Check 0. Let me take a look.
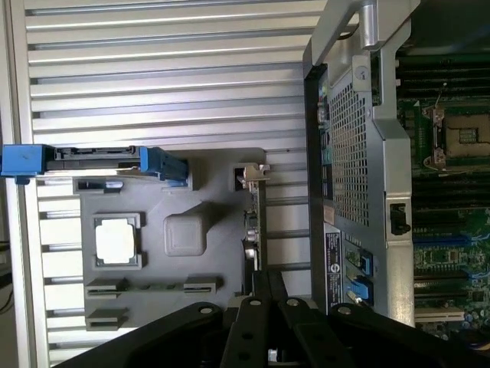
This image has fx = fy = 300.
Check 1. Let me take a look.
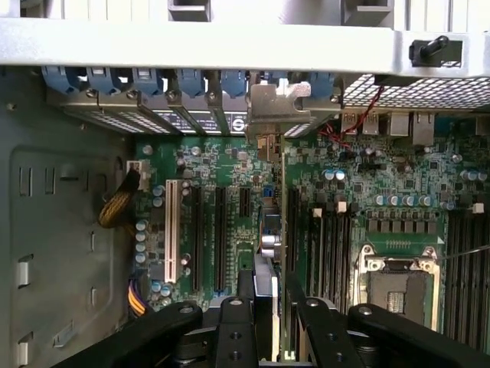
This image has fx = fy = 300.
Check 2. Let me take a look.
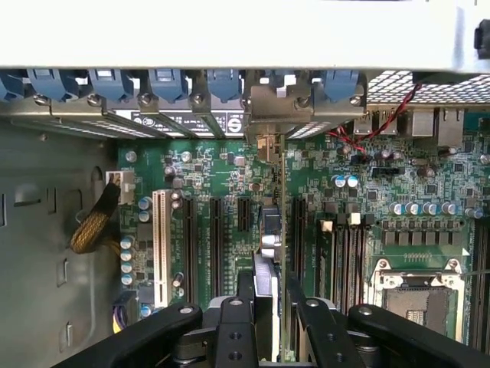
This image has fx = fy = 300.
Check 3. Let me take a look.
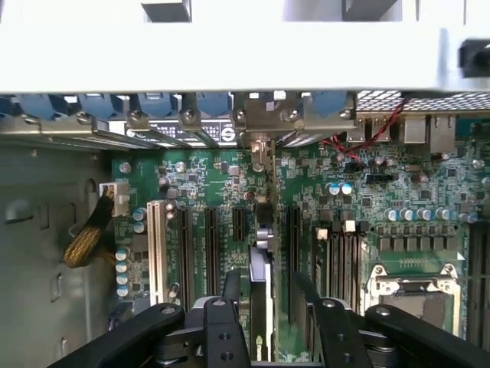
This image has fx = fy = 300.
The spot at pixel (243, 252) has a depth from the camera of 0.231 m.
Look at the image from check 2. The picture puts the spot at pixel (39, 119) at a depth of 0.125 m.
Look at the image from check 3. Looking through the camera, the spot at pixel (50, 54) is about 0.072 m away.
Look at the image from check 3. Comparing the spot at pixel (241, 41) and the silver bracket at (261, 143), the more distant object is the silver bracket at (261, 143).
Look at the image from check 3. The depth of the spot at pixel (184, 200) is 0.229 m.
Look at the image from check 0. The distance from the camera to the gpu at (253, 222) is 0.281 m.
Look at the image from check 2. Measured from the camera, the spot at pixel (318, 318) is 0.094 m away.
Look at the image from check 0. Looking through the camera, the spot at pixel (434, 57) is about 0.331 m away.
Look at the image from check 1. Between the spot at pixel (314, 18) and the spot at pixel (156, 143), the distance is 0.184 m.
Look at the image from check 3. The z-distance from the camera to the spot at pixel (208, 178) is 0.228 m.
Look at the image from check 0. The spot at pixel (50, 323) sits 0.361 m from the camera.
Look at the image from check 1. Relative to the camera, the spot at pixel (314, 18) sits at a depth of 0.275 m.
